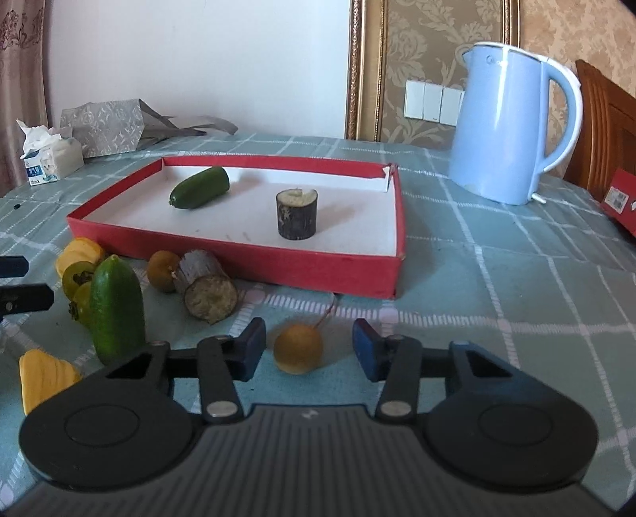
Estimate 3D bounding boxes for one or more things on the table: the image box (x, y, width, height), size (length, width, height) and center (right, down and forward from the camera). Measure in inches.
- yellow fruit: [273, 324, 50, 51]; [0.9, 0.7, 0.9]; [-0.4, 2.0, 5.8] in

